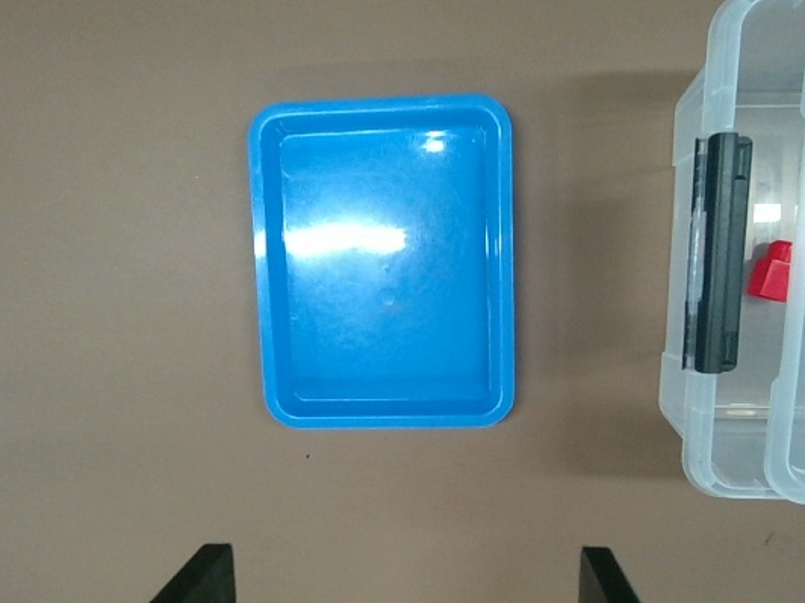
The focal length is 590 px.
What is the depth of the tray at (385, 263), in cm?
59.4
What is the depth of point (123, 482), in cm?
67.6
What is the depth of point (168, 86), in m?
0.61
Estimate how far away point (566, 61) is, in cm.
58.4
